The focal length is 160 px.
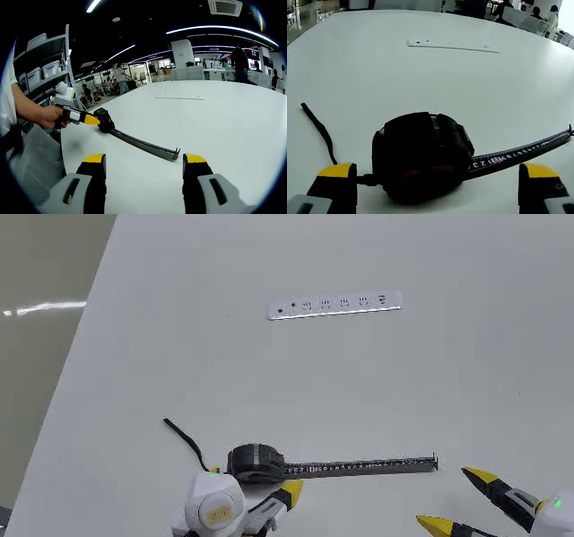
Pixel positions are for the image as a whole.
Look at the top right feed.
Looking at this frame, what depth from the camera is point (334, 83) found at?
258 mm

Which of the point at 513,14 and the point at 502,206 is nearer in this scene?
the point at 502,206

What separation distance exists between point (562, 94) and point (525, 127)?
0.25 metres

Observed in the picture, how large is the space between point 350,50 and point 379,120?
258 mm

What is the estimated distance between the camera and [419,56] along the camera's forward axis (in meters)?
0.37

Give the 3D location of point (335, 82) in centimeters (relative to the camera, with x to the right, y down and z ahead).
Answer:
(-17.9, -4.3, 25.9)

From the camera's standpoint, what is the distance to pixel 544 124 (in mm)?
242

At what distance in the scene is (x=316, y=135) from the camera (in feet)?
0.57

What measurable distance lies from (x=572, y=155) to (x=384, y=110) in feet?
1.08

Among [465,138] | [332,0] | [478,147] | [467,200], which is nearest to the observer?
[465,138]

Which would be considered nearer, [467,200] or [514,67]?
[467,200]

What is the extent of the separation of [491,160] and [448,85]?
16.1 centimetres

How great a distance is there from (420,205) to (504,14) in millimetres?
1866

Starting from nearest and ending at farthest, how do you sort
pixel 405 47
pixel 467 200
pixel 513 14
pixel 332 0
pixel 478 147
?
pixel 467 200
pixel 478 147
pixel 405 47
pixel 513 14
pixel 332 0

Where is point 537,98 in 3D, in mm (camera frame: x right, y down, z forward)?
(242, -16, 304)

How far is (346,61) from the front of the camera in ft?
1.03

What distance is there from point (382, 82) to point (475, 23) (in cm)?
73.2

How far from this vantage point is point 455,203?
0.14 m

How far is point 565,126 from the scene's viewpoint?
24.3cm

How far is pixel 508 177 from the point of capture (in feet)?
0.55

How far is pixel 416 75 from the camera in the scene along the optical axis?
30.3 cm

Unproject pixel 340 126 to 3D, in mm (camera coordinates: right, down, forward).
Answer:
(-125, 28, 194)
